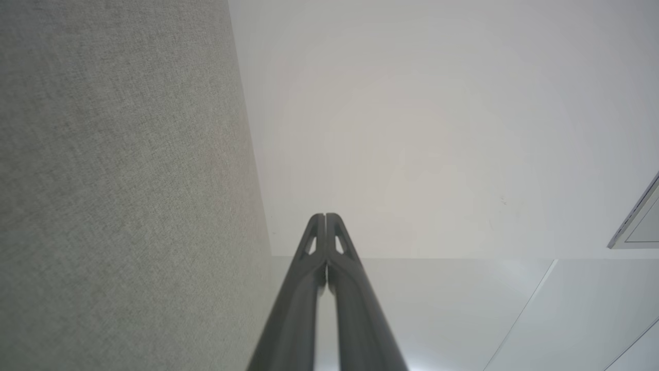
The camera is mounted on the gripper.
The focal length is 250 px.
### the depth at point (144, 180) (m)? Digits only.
0.171

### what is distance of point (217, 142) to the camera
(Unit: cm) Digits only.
27.1

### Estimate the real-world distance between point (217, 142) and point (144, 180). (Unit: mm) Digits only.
108

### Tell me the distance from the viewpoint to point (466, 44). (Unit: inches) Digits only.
17.4

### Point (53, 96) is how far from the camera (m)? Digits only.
0.114

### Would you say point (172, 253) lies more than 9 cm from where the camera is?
yes

